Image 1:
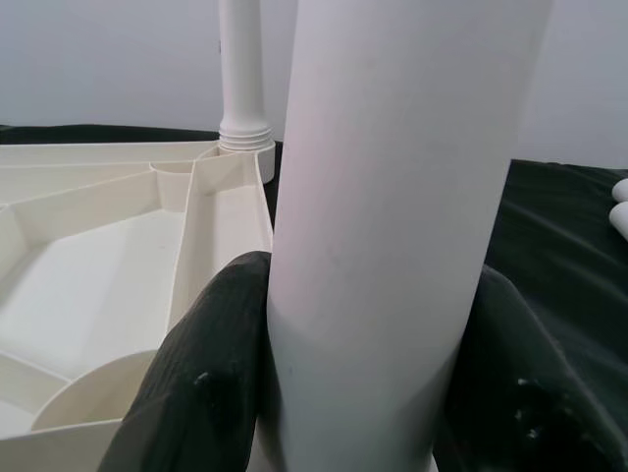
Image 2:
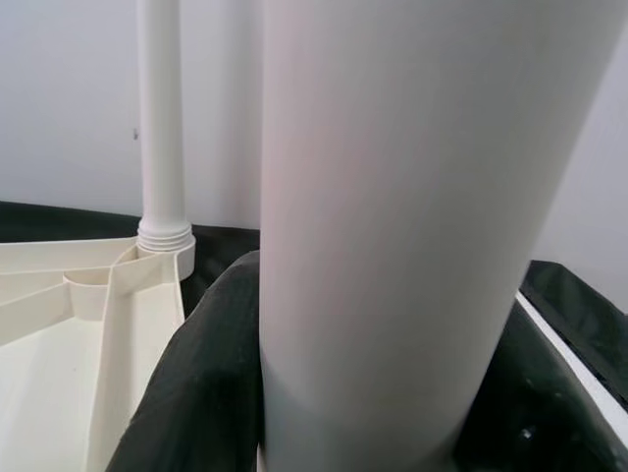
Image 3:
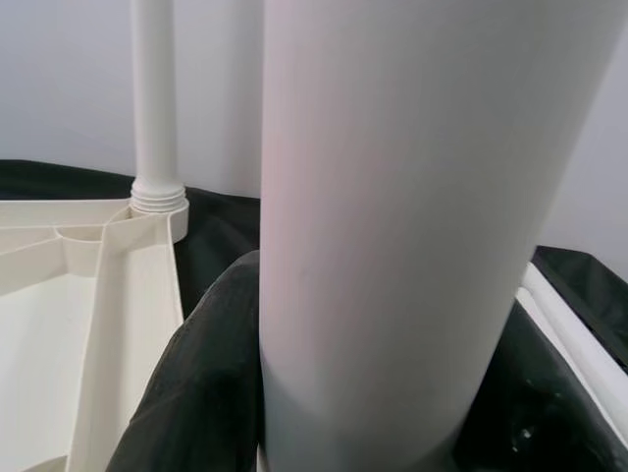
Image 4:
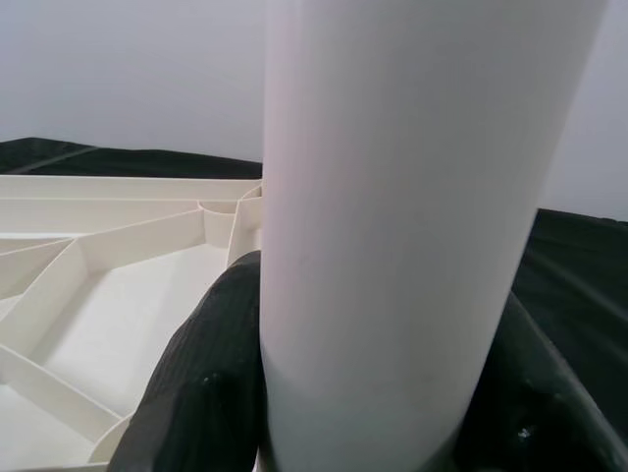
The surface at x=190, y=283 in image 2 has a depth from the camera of forty-two centimetres.
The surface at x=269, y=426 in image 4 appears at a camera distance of six centimetres.
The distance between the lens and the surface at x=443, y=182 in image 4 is five centimetres.
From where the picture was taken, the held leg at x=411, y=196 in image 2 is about five centimetres away.
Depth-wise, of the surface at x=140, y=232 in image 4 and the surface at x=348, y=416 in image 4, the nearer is the surface at x=348, y=416 in image 4.
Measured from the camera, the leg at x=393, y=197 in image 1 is five centimetres away.
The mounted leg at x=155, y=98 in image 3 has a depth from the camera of thirty-five centimetres.
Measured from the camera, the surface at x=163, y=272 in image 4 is thirty-three centimetres away.
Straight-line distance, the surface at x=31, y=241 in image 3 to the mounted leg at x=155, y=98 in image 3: sixteen centimetres.
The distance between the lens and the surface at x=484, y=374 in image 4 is six centimetres.
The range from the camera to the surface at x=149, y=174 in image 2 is thirty-seven centimetres.
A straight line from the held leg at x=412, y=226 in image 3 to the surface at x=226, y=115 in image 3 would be forty-nine centimetres long.
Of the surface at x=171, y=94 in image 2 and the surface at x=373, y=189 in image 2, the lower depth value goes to the surface at x=373, y=189 in image 2.
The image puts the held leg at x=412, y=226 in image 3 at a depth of five centimetres.
